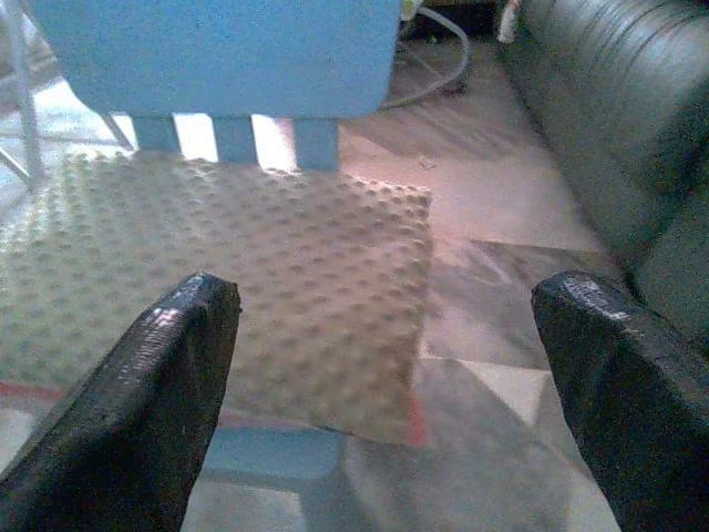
Looking at this photo, what's the depth of the sofa at pixel x=620, y=100? (in mm)
around 728 mm
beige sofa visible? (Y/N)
N
